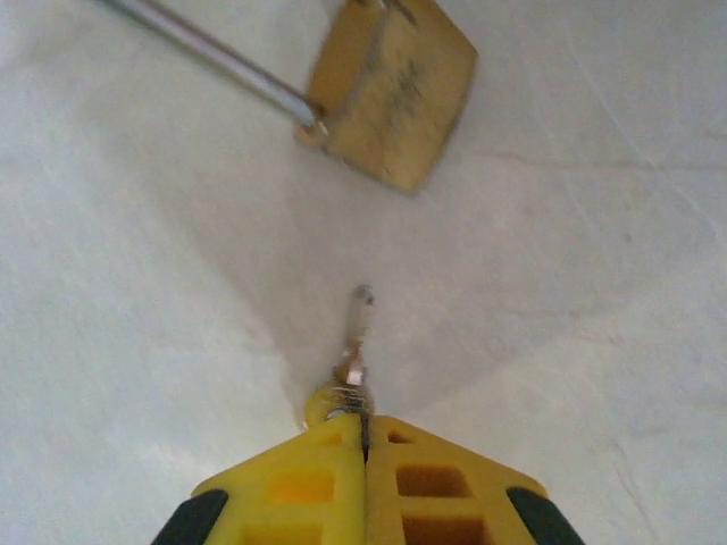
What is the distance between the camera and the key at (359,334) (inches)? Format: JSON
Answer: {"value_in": 3.8}
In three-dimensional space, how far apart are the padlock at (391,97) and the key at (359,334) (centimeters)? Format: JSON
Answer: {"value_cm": 4.9}
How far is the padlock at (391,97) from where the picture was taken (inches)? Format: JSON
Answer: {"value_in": 2.8}
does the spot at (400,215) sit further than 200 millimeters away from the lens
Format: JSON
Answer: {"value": false}
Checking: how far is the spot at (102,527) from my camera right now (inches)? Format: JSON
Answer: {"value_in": 4.1}
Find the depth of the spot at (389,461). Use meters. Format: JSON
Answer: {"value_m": 0.071}
